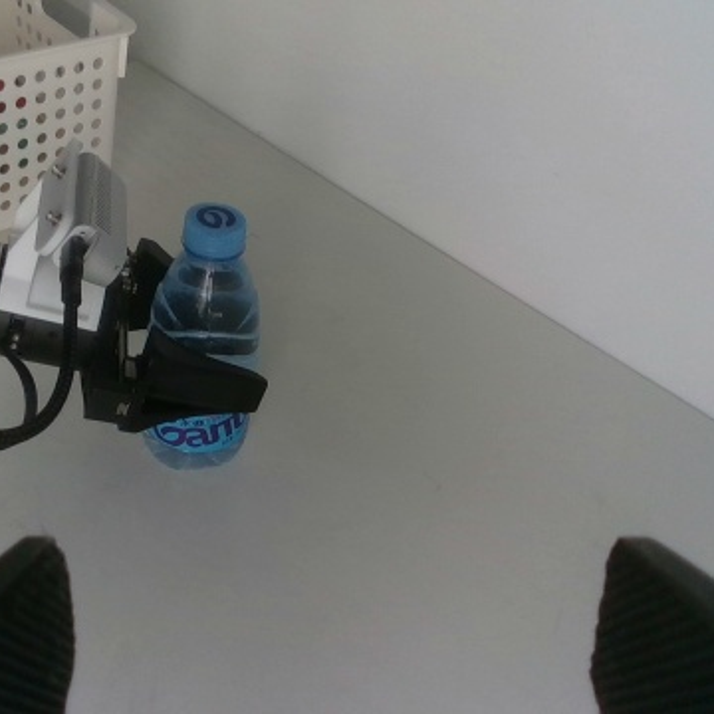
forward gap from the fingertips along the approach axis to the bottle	0.336 m.
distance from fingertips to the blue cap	0.345 m.
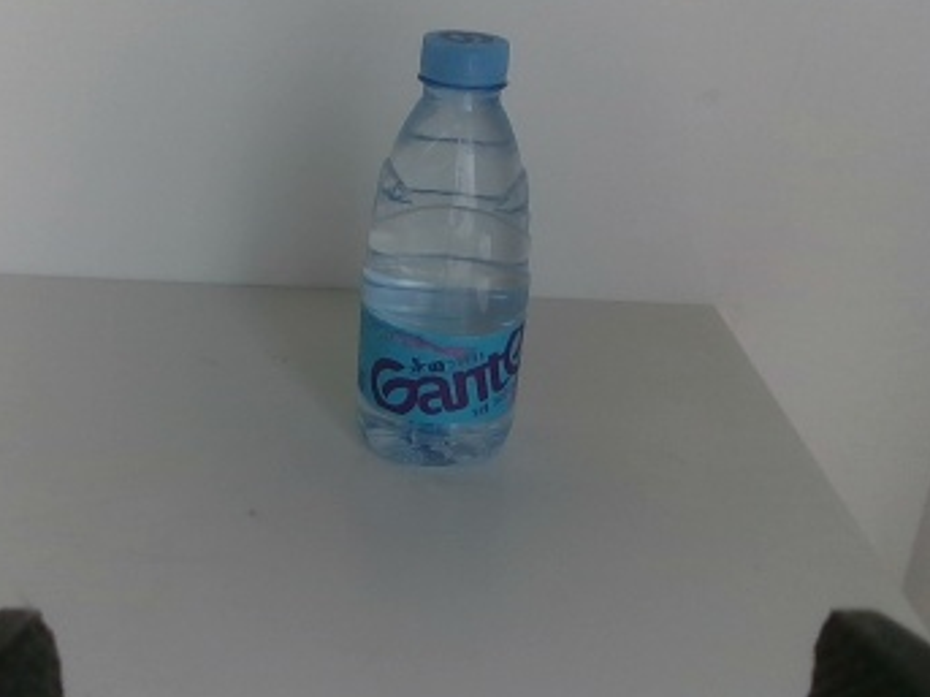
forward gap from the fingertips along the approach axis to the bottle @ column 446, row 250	0.357 m.
